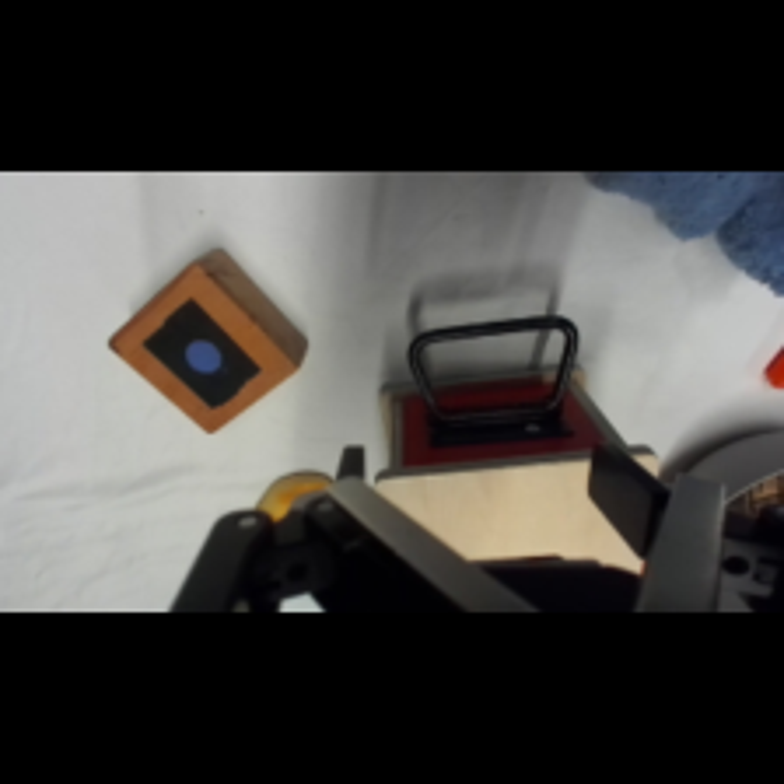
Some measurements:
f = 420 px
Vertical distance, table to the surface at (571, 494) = 11.2 centimeters
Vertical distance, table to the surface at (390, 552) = 23.5 centimeters
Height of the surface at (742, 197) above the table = 5.2 centimeters
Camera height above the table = 29.5 centimeters
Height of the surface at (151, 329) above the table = 3.8 centimeters
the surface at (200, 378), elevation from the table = 3.8 centimeters
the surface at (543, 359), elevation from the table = 0.0 centimeters
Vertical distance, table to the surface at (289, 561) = 22.5 centimeters
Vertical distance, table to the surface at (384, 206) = 0.0 centimeters
